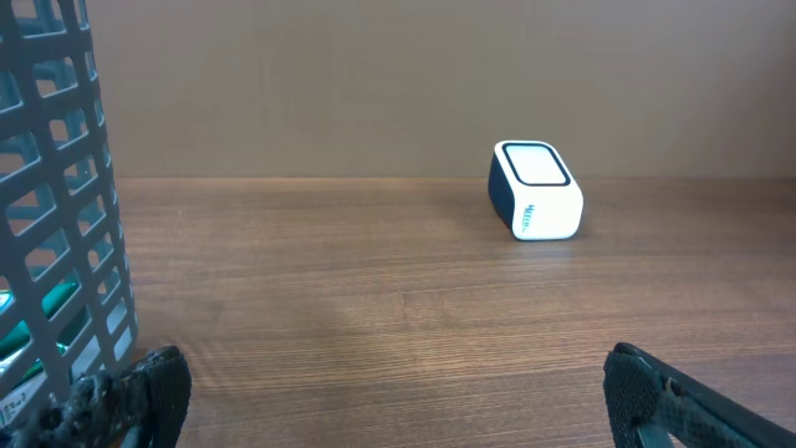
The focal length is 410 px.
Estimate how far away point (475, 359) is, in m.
0.33
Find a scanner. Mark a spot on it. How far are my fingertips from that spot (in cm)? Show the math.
Where the fingertips would meet: pixel (394, 367), depth ≈ 9.5 cm
Scanner: pixel (536, 188), depth ≈ 47.5 cm
Forward = object depth − fingertip depth = 47.5 − 9.5 = 38.0 cm
Right of the fingertips ≈ 16.3 cm
Down from the fingertips ≈ -7.6 cm
Distance = √(forward² + right² + down²) = √(38.0² + 16.3² + (-7.6)²) = 42.0 cm
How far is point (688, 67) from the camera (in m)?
0.61
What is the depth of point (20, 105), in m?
0.16
